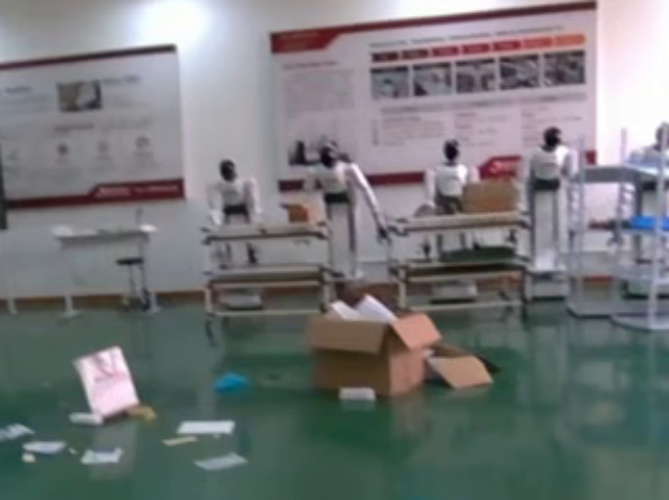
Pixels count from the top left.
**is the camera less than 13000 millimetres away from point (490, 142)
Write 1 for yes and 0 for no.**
1

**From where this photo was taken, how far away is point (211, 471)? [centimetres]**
335 centimetres.

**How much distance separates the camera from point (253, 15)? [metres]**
7.68 metres.

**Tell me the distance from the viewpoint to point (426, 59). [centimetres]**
764 centimetres.

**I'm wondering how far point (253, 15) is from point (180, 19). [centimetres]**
68 centimetres.

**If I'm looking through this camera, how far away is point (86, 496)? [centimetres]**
304 centimetres.

